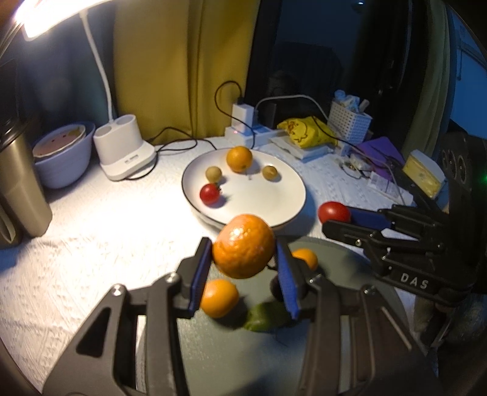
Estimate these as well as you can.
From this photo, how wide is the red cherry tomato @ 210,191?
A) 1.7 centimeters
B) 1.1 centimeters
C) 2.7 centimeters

C

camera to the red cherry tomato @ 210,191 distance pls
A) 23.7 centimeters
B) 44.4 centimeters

A

